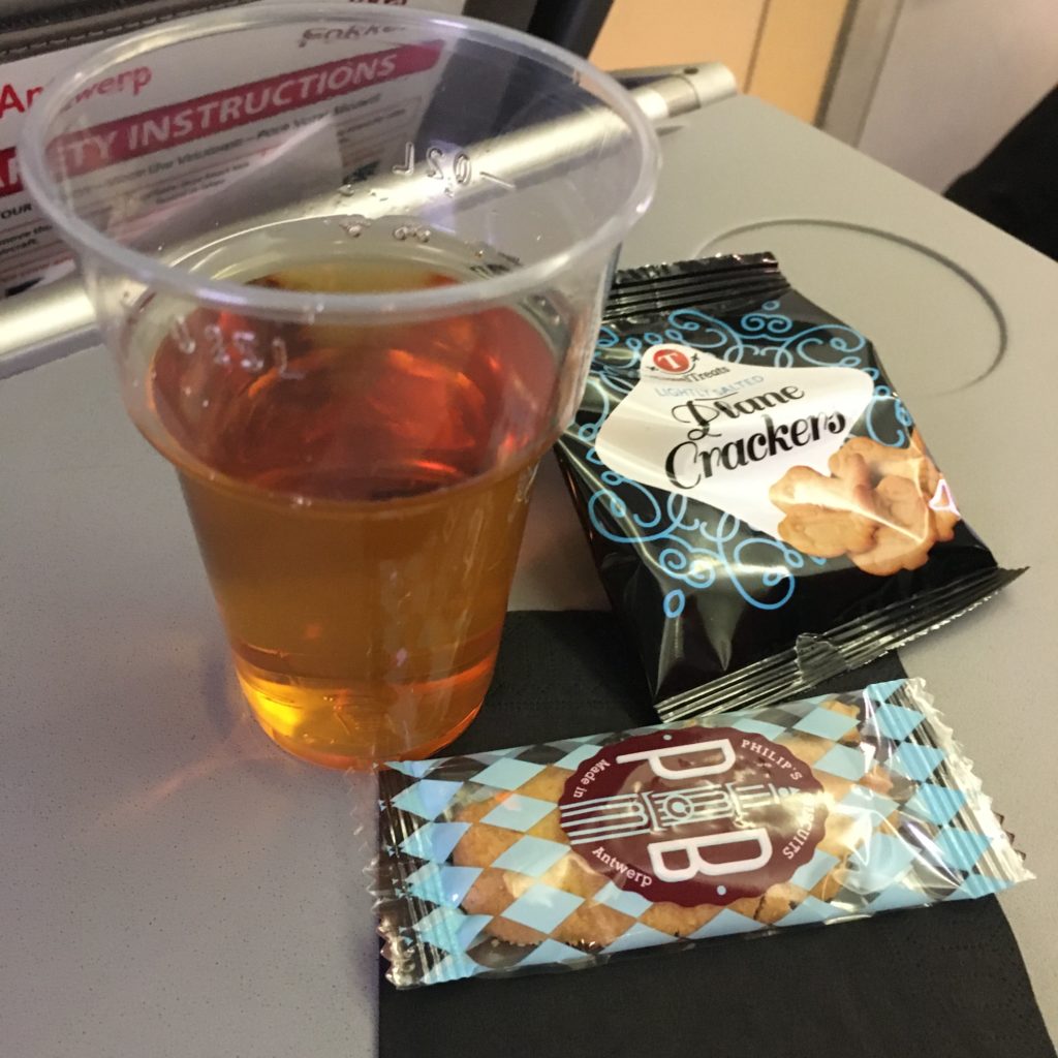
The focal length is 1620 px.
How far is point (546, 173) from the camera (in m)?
0.273
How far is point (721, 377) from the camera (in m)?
0.321
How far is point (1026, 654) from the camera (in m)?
0.299
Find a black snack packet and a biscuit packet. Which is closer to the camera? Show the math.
Black snack packet: pixel (756, 489), depth ≈ 30.4 cm
Biscuit packet: pixel (682, 833), depth ≈ 26.2 cm
Compare the depths: 26.2 < 30.4
Answer: biscuit packet
